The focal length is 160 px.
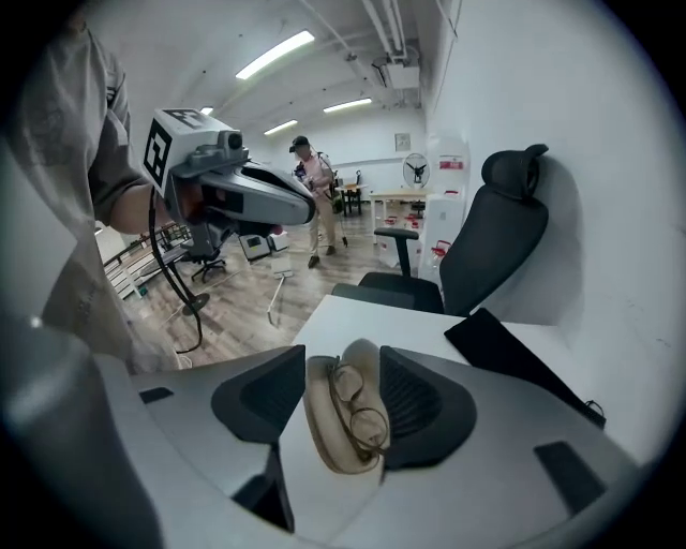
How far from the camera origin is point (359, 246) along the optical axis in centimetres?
260.5

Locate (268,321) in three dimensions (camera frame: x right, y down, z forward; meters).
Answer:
(-0.686, 0.437, 1.337)

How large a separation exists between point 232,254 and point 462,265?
139.38 inches

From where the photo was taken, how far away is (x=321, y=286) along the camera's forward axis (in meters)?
1.737

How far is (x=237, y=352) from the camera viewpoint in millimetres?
1051

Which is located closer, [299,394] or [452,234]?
[299,394]

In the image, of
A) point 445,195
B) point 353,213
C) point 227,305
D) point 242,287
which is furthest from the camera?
point 353,213

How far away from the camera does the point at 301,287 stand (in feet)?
5.712

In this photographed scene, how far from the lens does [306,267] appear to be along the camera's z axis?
6.992ft

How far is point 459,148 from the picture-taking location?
85.2 cm

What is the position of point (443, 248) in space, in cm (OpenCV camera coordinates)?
(79.5, -19.4, 120.4)

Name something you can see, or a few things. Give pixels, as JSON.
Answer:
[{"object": "person", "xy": [321, 172]}, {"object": "case", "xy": [328, 425]}]

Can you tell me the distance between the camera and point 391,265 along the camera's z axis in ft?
6.585

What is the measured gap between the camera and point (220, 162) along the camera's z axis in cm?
12.3

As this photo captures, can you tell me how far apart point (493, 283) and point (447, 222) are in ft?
3.220

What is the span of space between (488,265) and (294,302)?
4.923ft

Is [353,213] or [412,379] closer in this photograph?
[412,379]

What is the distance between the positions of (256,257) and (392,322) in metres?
2.747
